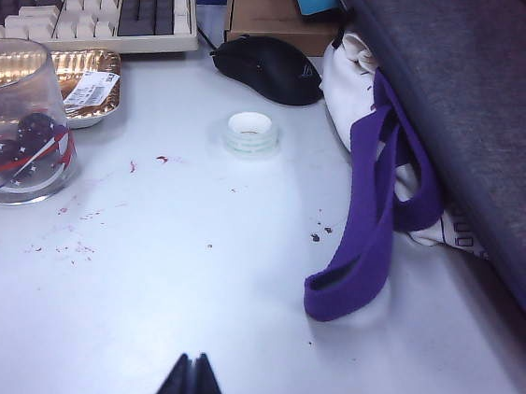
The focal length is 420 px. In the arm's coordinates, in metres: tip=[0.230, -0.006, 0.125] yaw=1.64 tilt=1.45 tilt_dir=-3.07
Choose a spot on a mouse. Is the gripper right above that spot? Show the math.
Mouse: pixel (269, 67)
Going straight down, the gripper lands: below the image
Gap right in the image ≈ 0.037 m
Gap up in the image ≈ 0.343 m
Image right, in the arm's axes = (cos(yaw), sin(yaw)) = (cos(1.64), sin(1.64)) = (-0.069, 0.998)
Image up, in the arm's axes = (-sin(yaw), cos(yaw)) = (-0.998, -0.069)
Move = gap right * image right + gap up * image up = 0.037 * (-0.069, 0.998) + 0.343 * (-0.998, -0.069) = (-0.345, 0.013) m
New position = tip + move = (0.230, -0.006) + (-0.345, 0.013) = (-0.115, 0.007) m
Length of the move = sqrt((-0.345)^2 + 0.013^2) = 0.345 m
Lined up (within 0.02 m)? 0.345 >= 0.02, so no
